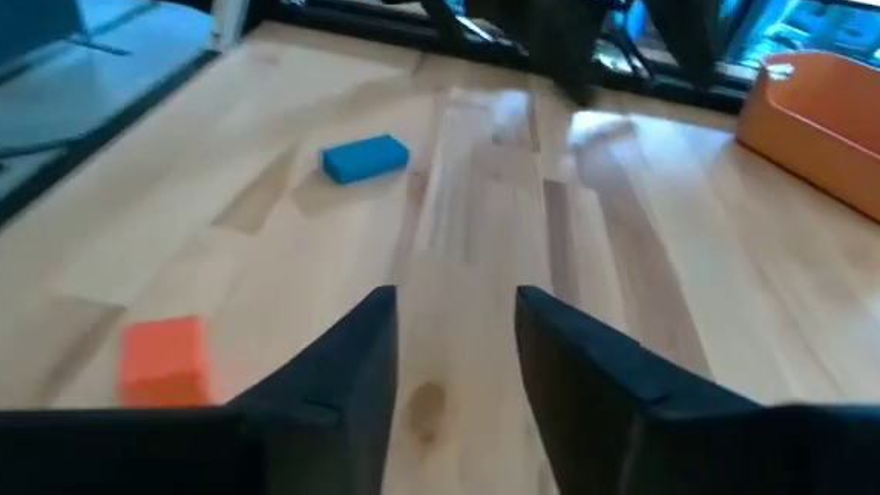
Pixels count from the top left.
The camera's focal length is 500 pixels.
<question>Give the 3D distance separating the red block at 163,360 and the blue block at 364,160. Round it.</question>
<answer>20 cm</answer>
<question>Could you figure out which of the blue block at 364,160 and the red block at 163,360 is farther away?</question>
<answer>the blue block</answer>
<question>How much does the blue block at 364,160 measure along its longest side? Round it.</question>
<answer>6 cm</answer>
